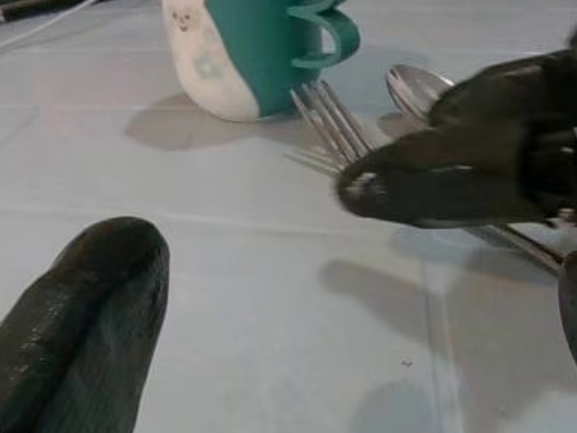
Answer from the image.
How much farther from the camera is pixel x=209, y=288 than pixel x=384, y=363, in m? Just the number. 0.038
How much farther from the camera is pixel x=252, y=182 than pixel x=414, y=402, in m? Just the number. 0.110
Please tell me the depth of pixel x=447, y=430 as seen from the camera. In m, please. Just the number. 0.151
Camera-to-pixel x=243, y=396 range, in m? Just the number. 0.168
i need the depth for pixel x=555, y=78
In m, please. Just the number. 0.155
